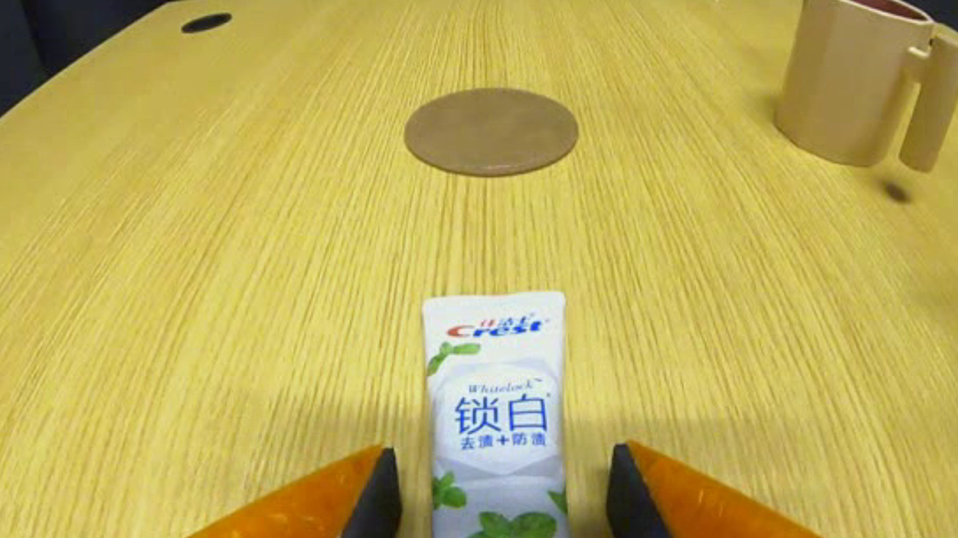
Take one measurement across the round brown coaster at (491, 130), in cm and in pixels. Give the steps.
Actual size ~ 9.3 cm
Opposite edges: (405, 131), (579, 131)
Size in pixels = 579 - 405 = 174 px
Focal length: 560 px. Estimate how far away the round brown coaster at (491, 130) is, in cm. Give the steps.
Distance = focal length * actual size / size in pixels = 560 * 9.3 / 174 = 29.9 cm
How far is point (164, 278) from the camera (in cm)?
20.0
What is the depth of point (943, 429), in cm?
14.8
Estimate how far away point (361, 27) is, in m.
0.431
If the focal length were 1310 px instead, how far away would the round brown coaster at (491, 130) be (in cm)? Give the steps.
Distance = focal length * actual size / size in pixels = 1310 * 9.3 / 174 = 70.0 cm
